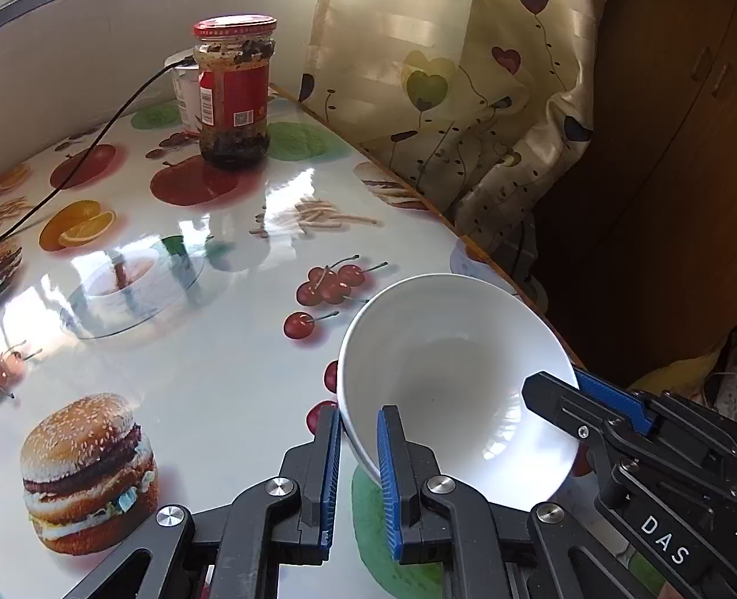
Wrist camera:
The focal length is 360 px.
1. How much distance separates the camera from the point at 344,45? Tell me briefly.
It's roughly 356 mm from the lens.
2. is the camera less than 400 mm away from the point at 328,249
yes
3. The point at 95,562 vs the point at 644,219, which is nearer the lens? Tell me briefly.
the point at 95,562
4. What distance separates the point at 214,417 from the point at 288,301? Tell me briefly.
approx 83 mm
5. How far away does the point at 214,417 sit from the point where this was shot? Tell me briefly.
About 162 mm from the camera.
